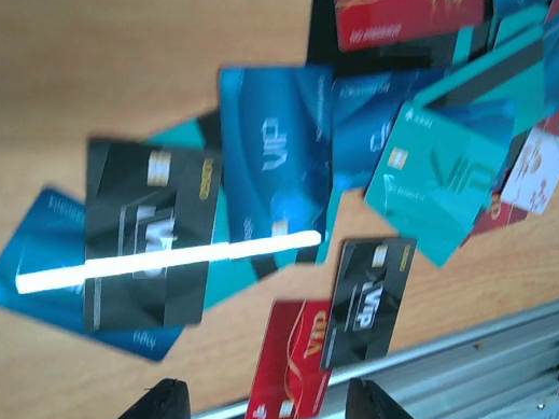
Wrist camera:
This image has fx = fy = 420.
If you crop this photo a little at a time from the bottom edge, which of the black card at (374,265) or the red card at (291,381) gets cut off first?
the red card

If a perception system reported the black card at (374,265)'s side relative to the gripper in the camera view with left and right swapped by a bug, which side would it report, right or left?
left

